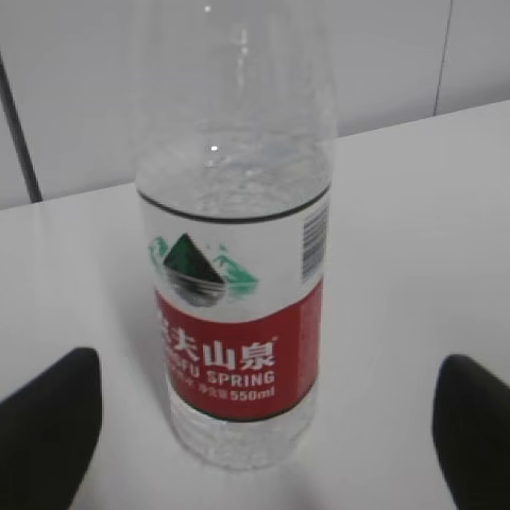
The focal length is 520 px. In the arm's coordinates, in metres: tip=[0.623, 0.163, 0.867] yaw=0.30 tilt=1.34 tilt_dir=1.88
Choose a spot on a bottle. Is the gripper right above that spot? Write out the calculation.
Bottle: at (234, 96)
Spot straight below the gripper: below the image
Error right in the image: about -0.031 m
Error up in the image: about 0.343 m
Image right, in the arm's axes = (cos(yaw), sin(yaw)) = (cos(0.30), sin(0.30)) = (0.955, 0.296)
Image up, in the arm's axes = (-sin(yaw), cos(yaw)) = (-0.296, 0.955)
Move = error right * image right + error up * image up = -0.031 * (0.955, 0.296) + 0.343 * (-0.296, 0.955) = (-0.131, 0.318) m
Goal = tip + move = (0.623, 0.163) + (-0.131, 0.318) = (0.492, 0.481) m
Distance to move = sqrt((-0.131)^2 + 0.318^2) = 0.344 m
Lined up (within 0.02 m)? 0.344 >= 0.02, so no
